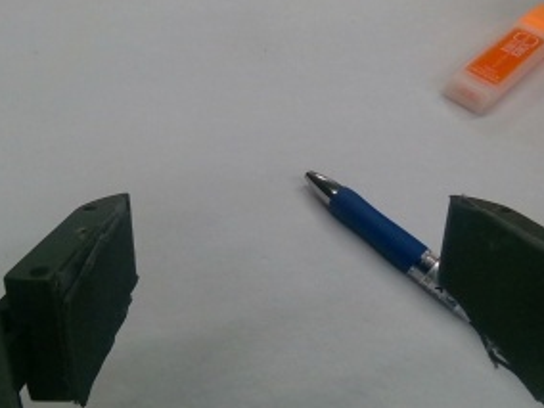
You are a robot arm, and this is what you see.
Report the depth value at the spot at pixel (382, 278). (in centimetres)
15.5 cm
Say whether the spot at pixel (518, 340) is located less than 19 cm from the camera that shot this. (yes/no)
yes
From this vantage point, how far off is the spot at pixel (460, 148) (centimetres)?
20.9 cm
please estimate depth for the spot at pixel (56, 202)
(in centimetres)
15.6 cm
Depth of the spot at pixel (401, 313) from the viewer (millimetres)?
146 mm
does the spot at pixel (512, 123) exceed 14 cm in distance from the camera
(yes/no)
yes
